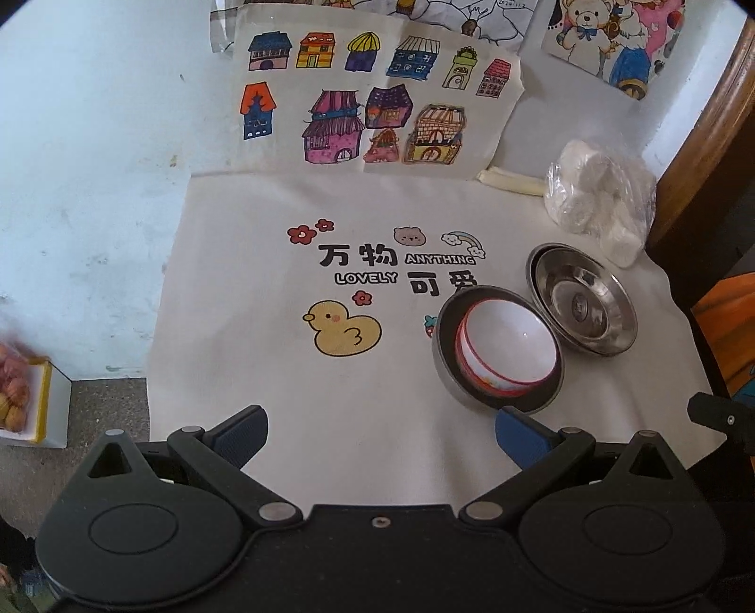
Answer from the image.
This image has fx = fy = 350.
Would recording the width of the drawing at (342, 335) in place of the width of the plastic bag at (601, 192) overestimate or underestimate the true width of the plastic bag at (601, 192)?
underestimate
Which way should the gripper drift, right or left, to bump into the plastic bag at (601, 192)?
right
